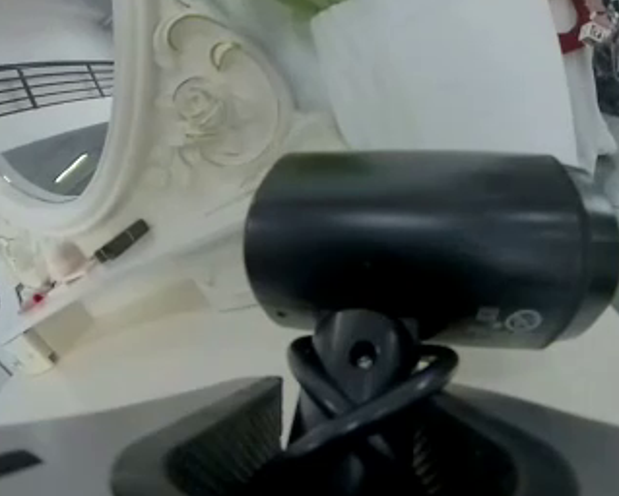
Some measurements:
Comparing how far the spot at pixel x=515, y=14 and the spot at pixel x=538, y=245 are from the camera, the farther is the spot at pixel x=515, y=14.
The camera is separated from the barrel at x=433, y=245 by 8.4 centimetres.
The Euclidean distance from the spot at pixel x=356, y=55 to the barrel at x=433, y=245 measures 21.9 centimetres.
The camera depth at the spot at pixel x=193, y=345 is 27.7 centimetres.
Between the spot at pixel x=585, y=212 and the spot at pixel x=367, y=101, the one that comes first in depth is the spot at pixel x=585, y=212.
The estimated depth of the spot at pixel x=363, y=429 from the camera is 7.8 centimetres.
Relative to the camera, the spot at pixel x=356, y=55 sits at a depth of 22.4 centimetres.
